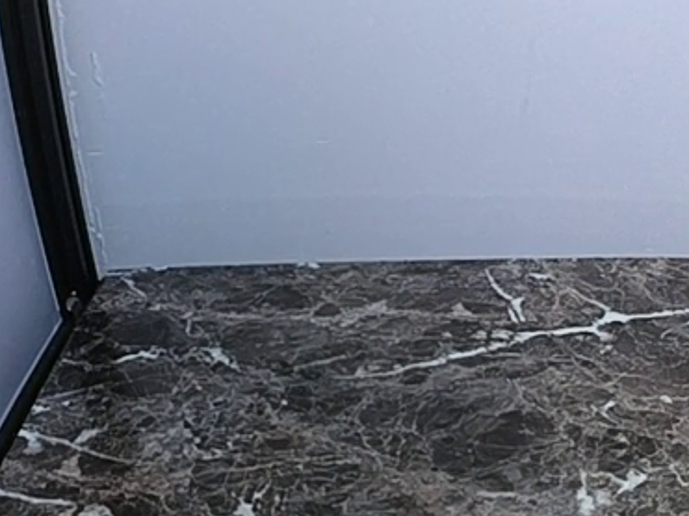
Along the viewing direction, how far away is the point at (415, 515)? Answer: About 25.7 cm.
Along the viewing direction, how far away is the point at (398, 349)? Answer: About 37.0 cm.
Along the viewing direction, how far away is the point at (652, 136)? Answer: About 46.2 cm.
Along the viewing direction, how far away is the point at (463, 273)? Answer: About 45.1 cm.
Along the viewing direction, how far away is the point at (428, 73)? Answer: About 44.3 cm.
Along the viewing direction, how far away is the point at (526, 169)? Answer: About 47.3 cm.
